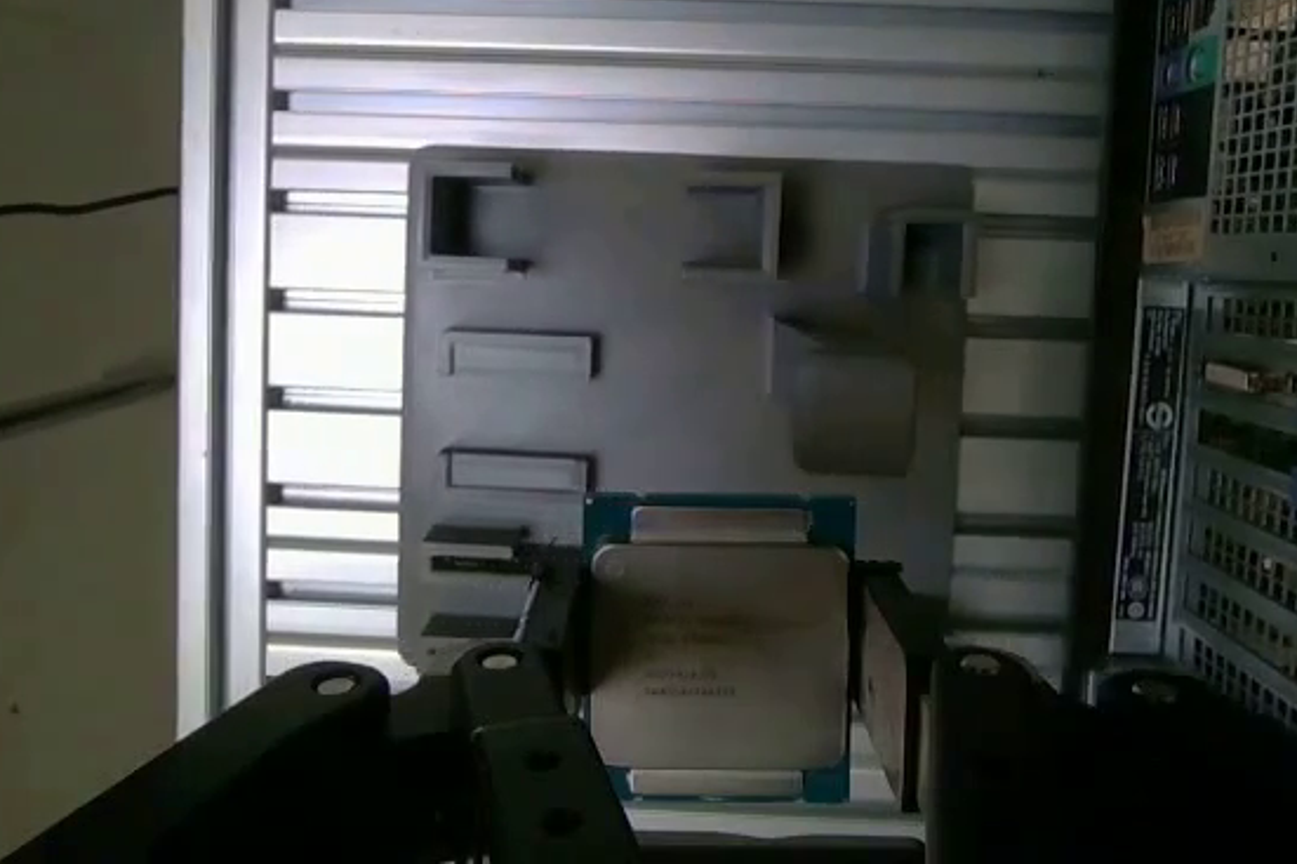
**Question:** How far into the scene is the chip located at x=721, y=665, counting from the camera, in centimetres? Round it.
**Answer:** Around 15 centimetres

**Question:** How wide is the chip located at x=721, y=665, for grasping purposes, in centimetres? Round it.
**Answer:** Around 4 centimetres

